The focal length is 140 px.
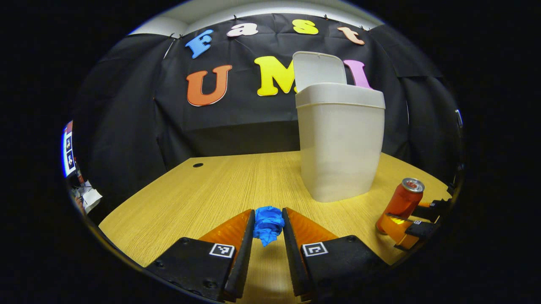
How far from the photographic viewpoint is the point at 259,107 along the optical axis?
62.8 centimetres

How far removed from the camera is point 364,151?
0.234 metres

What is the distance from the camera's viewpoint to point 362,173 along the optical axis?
0.254 metres

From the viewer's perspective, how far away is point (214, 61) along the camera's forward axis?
1.821 feet

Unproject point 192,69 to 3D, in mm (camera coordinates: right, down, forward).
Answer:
(-472, -603, 559)

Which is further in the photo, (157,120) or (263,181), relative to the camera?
(157,120)

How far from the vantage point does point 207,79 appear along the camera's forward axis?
585mm

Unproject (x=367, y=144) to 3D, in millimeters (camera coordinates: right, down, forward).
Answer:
(207, -27, 228)

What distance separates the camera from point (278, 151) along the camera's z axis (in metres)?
0.691

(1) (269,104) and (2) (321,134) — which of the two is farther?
(1) (269,104)

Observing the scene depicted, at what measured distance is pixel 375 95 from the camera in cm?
18.6

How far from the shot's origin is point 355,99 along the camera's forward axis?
19.3cm

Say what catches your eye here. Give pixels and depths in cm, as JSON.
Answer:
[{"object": "wood-grain table", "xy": [203, 190], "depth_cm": 35.1}, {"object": "matte white bin", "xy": [340, 143], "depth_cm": 22.8}, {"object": "crumpled paper", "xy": [268, 223], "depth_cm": 10.9}]

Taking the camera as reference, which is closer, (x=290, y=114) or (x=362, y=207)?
(x=362, y=207)

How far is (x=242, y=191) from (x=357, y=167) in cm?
29.4

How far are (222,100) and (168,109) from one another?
372 mm

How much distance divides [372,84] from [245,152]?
2.897 ft

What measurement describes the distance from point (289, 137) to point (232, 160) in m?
0.301
